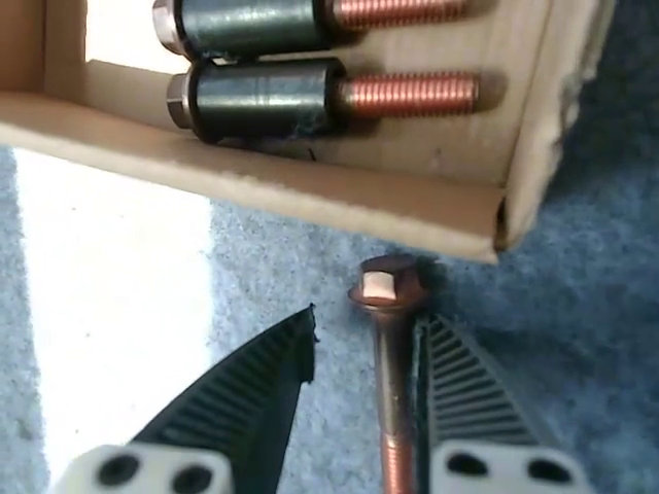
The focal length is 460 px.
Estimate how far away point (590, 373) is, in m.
0.106
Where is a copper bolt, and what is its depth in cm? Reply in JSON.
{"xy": [443, 93], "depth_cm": 9.5}
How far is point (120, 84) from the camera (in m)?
0.131
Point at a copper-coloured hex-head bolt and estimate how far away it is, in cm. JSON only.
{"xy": [389, 292], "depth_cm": 10.6}
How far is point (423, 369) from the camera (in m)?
0.098
